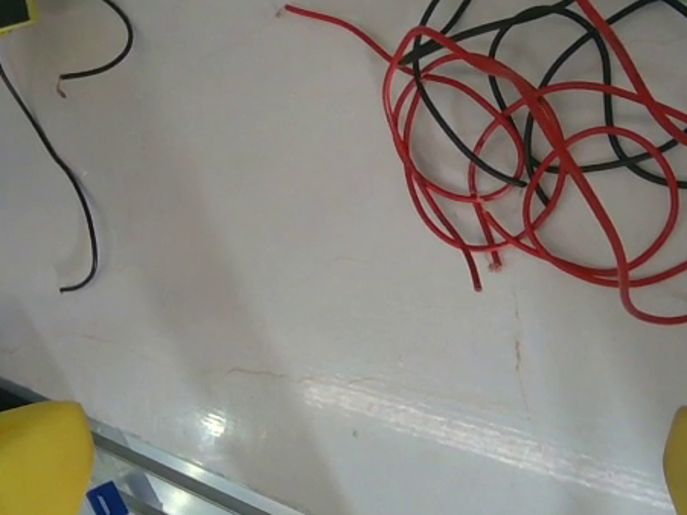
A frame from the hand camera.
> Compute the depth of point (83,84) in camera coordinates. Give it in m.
The depth is 0.417 m.
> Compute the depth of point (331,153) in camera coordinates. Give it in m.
The depth is 0.324 m.
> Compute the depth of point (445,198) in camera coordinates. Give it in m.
The depth is 0.294 m.
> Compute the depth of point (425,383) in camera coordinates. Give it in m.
The depth is 0.303 m.
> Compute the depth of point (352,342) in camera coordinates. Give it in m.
The depth is 0.322 m.
